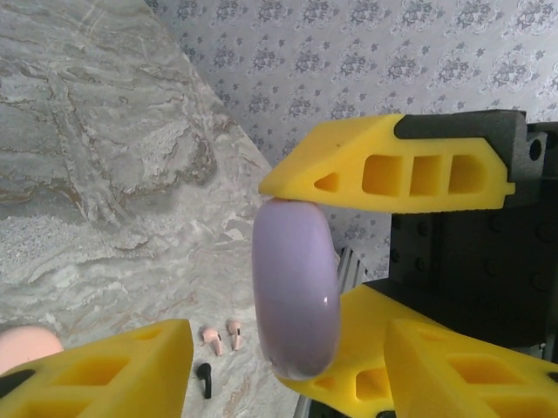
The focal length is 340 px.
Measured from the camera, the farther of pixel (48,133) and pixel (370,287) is pixel (48,133).
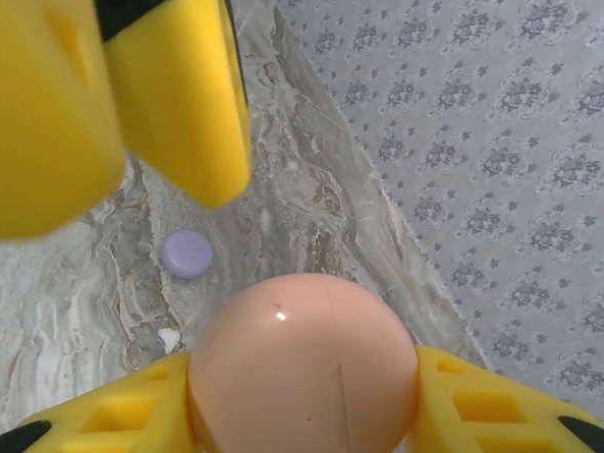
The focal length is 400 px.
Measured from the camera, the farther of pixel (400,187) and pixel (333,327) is pixel (400,187).
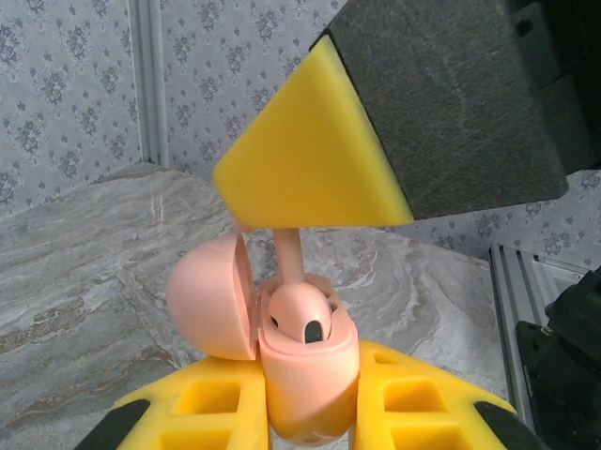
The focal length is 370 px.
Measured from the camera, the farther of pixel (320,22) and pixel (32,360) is pixel (320,22).
